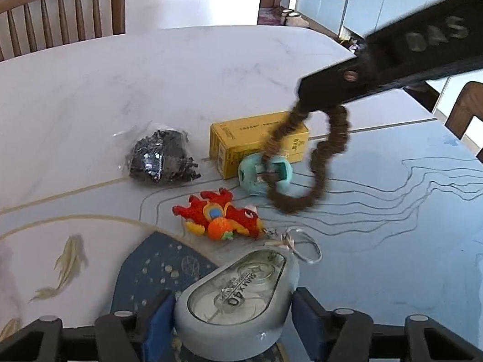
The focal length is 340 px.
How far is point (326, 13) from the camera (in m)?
2.322
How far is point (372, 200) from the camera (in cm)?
25.5
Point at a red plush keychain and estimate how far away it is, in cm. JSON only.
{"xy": [219, 216], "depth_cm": 21.3}
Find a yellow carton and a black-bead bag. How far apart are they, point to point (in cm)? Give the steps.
Yellow carton: at (238, 139), depth ≈ 23.5 cm
Black-bead bag: at (159, 157), depth ≈ 23.2 cm
Offset across the image ≈ 5.6 cm
Depth offset = 23.5 − 23.2 = 0.3 cm
Total distance = √(offset across the image² + depth offset²) = √(5.6² + 0.3²) = 5.6 cm
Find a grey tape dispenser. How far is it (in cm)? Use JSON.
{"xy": [238, 303], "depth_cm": 14.0}
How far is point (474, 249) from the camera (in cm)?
23.2
